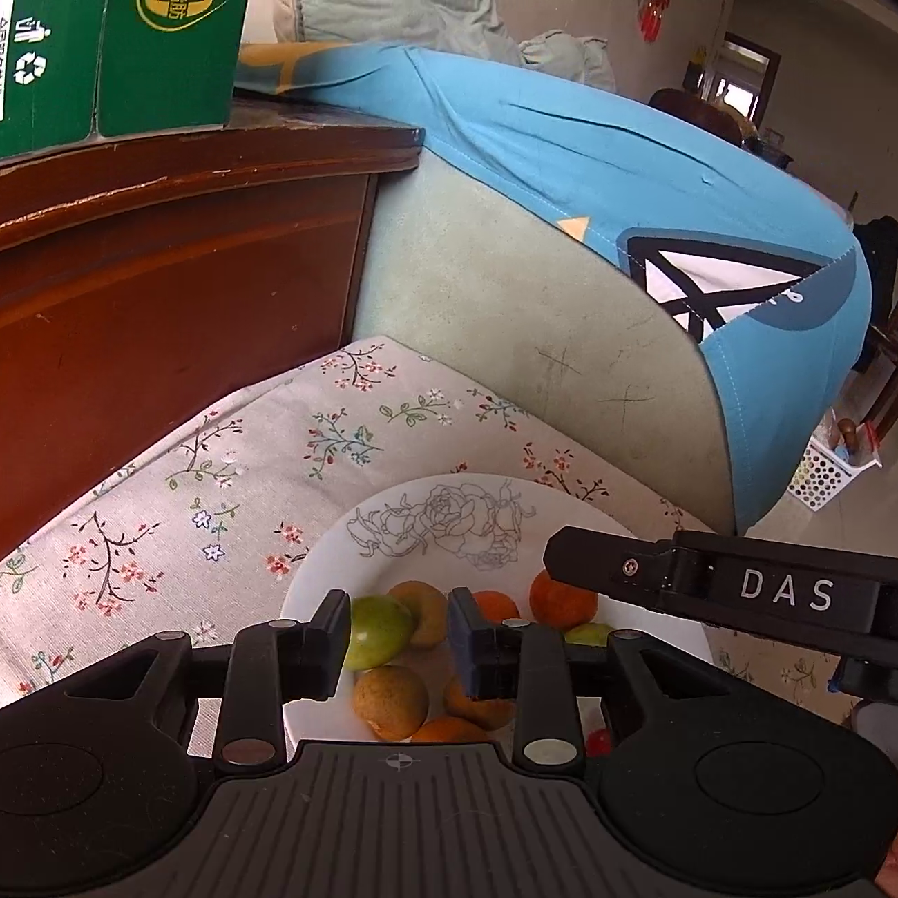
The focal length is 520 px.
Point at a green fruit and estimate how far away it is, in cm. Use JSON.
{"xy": [383, 628], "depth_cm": 18.0}
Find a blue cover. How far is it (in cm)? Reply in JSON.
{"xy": [666, 201], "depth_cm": 21.8}
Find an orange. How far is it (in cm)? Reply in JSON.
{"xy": [563, 606], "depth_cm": 21.2}
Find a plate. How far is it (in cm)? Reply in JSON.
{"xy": [478, 531], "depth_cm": 25.7}
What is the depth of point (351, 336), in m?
0.388
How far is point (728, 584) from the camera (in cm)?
9.3
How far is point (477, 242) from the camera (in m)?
0.298
